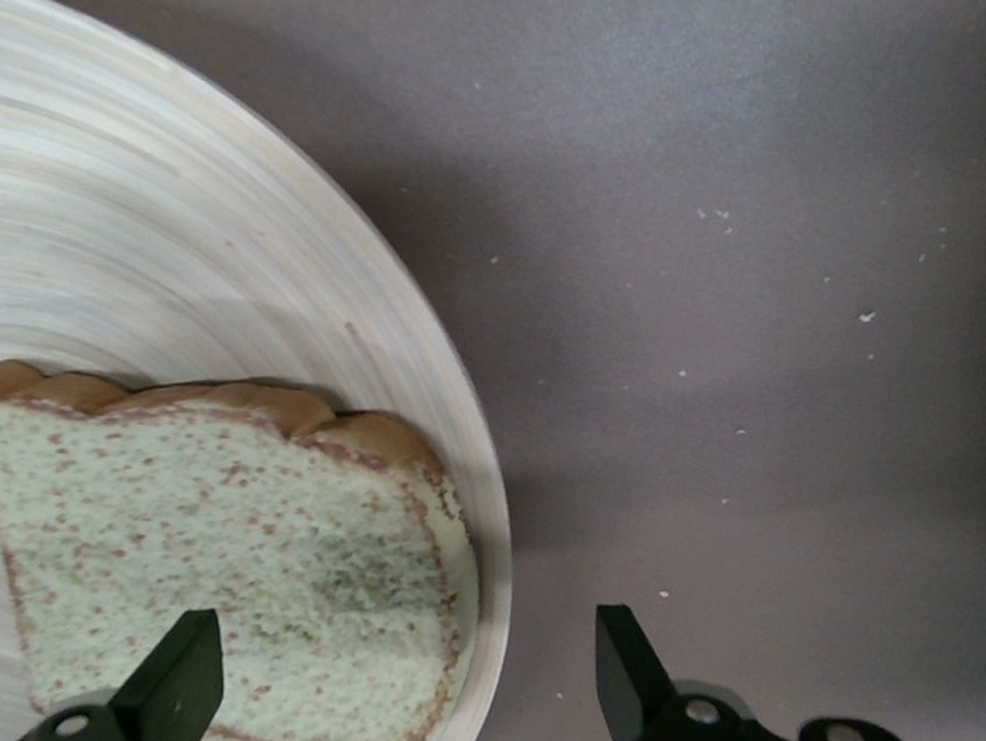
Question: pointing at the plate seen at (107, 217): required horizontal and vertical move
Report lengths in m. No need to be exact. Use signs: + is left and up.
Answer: (0.08, 0.10)

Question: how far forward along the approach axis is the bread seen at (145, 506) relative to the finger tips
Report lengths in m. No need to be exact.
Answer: 0.02

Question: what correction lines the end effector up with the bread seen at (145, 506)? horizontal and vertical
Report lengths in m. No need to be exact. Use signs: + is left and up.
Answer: (0.07, 0.02)

